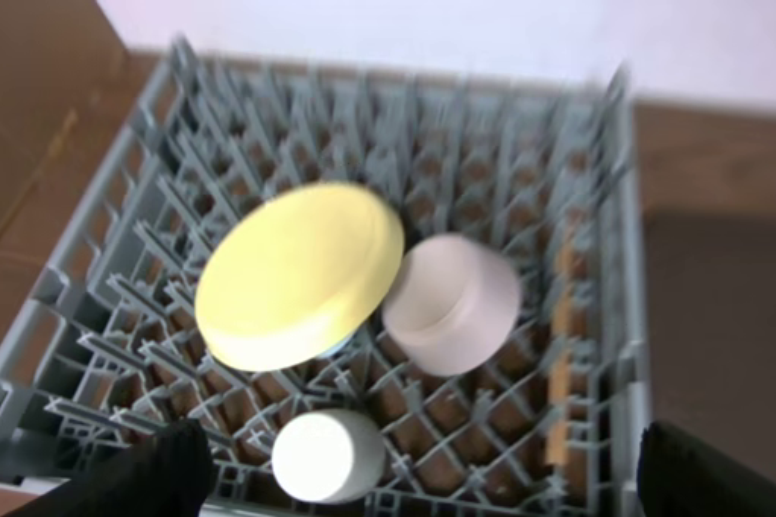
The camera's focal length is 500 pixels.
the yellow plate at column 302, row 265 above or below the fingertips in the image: above
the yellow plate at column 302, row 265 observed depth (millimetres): 377
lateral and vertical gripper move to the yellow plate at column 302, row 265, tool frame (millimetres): 87 to the left, 87 down
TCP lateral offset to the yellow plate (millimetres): 87 to the left
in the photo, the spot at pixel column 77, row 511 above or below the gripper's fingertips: below
